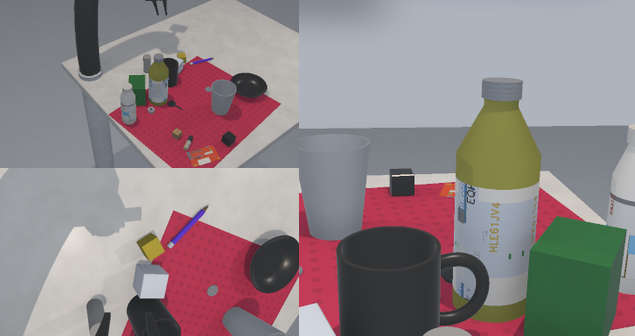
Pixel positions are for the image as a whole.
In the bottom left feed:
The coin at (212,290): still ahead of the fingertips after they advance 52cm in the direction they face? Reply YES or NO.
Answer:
NO.
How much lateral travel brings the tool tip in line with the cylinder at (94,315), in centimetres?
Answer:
Left 5.1cm.
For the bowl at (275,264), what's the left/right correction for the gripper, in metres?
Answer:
Right 0.321m.
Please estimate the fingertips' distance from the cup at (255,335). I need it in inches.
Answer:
12.9in.
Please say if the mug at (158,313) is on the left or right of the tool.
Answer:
Right.
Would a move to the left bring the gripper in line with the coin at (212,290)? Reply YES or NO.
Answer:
NO.
